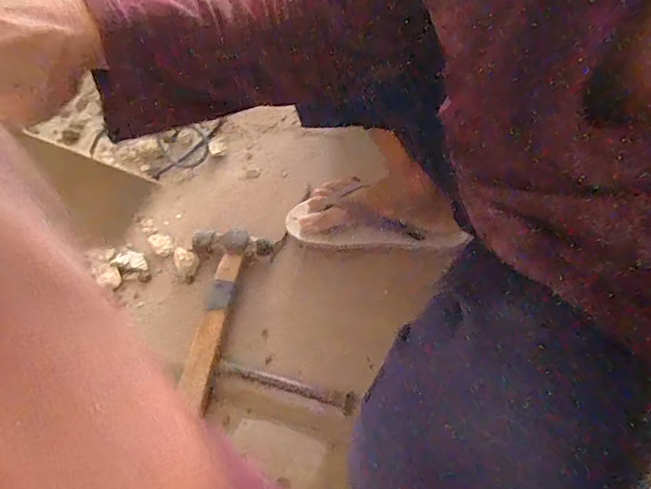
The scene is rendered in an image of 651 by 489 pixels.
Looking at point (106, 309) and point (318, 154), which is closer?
point (106, 309)

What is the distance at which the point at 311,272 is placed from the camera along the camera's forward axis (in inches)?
25.57

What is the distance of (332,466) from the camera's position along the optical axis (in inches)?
21.15

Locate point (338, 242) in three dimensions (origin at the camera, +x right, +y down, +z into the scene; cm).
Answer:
(1.8, -0.2, 65.7)

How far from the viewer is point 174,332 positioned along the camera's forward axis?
632 mm

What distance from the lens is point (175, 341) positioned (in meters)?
0.622

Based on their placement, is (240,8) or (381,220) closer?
(240,8)

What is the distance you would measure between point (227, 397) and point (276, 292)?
0.478 feet

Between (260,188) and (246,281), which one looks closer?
(246,281)

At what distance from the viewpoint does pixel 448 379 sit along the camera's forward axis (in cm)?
39.8

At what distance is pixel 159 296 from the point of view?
65.8 cm

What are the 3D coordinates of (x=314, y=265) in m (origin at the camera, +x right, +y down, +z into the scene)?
(-0.015, 0.028, 0.652)

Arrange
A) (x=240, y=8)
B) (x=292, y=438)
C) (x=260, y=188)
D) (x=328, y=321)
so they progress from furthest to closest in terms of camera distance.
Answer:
(x=260, y=188), (x=328, y=321), (x=292, y=438), (x=240, y=8)

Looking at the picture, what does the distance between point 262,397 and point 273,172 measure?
13.36 inches

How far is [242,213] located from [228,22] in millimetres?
395

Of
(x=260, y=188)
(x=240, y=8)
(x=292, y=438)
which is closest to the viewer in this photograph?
(x=240, y=8)

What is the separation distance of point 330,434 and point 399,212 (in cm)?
29.6

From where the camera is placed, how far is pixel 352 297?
0.643m

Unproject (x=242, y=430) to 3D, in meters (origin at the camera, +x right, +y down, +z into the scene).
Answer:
(-0.096, 0.216, 0.559)

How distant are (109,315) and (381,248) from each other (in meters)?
0.375

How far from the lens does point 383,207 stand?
0.657 metres

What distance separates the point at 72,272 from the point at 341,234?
0.362 metres

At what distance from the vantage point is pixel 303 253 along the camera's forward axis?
2.141ft
